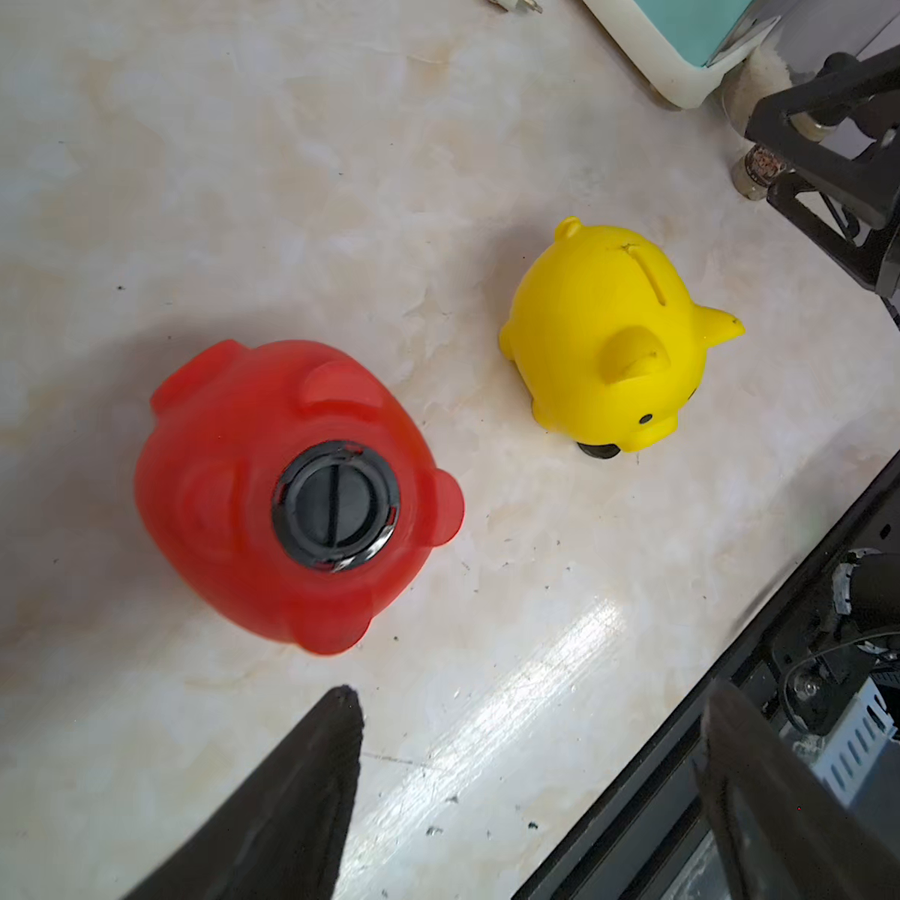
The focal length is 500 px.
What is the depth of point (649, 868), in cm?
28.8
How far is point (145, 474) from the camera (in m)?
0.164
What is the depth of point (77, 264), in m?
0.249
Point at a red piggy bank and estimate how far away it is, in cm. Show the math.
Position in the image: (284, 499)
Edges: (169, 378), (401, 589)
Apparent span = √((401 - 169)² + (589 - 378)²) = 314 px
Actual span ≈ 11.1 cm
Depth = focal length · actual span / apparent span = 500 · 11.1 / 314 = 17.7 cm
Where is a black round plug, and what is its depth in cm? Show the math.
Position in the image: (335, 505)
Edges: (274, 496), (397, 516)
Apparent span = √((397 - 274)² + (516 - 496)²) = 125 px
Actual span ≈ 4.3 cm
Depth = focal length · actual span / apparent span = 500 · 4.3 / 125 = 17.2 cm
